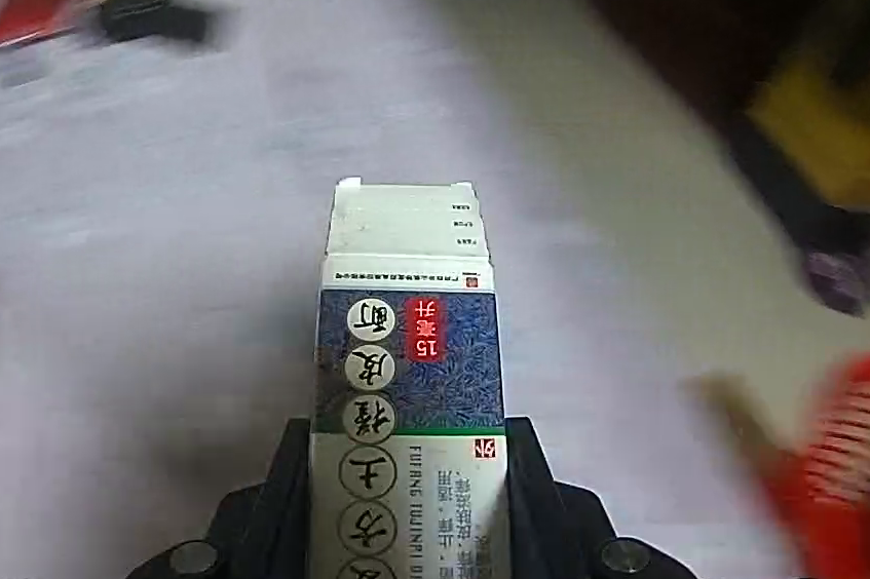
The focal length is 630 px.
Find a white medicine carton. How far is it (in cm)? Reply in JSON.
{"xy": [411, 533], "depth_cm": 9.5}
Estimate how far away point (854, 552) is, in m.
0.284
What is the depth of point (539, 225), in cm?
34.2
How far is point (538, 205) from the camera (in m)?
0.353
